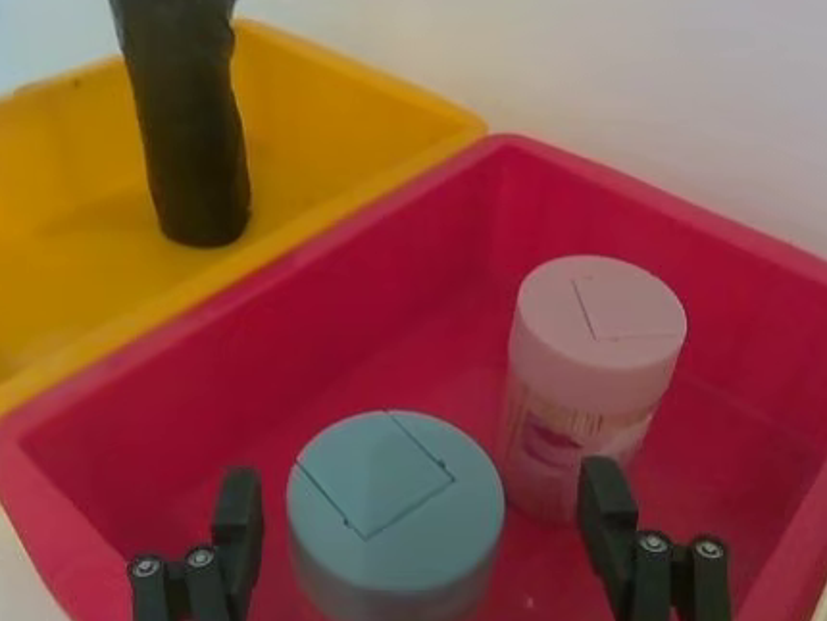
**Question:** What's the span of the pink-lidded jar at 597,362 along its longest direction?
a) 8.7 cm b) 4.9 cm
**Answer:** a

**Question:** distance from the blue-lidded jar at 395,510 to the pink-lidded jar at 597,362?
a) 35.5 cm b) 16.2 cm c) 77.9 cm d) 7.4 cm
**Answer:** d

**Question:** Could you tell me the width of the pink-lidded jar at 597,362?
a) 4.4 cm b) 9.4 cm
**Answer:** a

**Question:** So how far away from us is the pink-lidded jar at 597,362 in this picture?
a) 20.3 cm b) 4.7 cm c) 2.3 cm d) 9.8 cm
**Answer:** a

**Question:** Estimate how far from the lens the blue-lidded jar at 395,510 is.
a) 16.4 cm b) 30.5 cm c) 56.4 cm
**Answer:** a

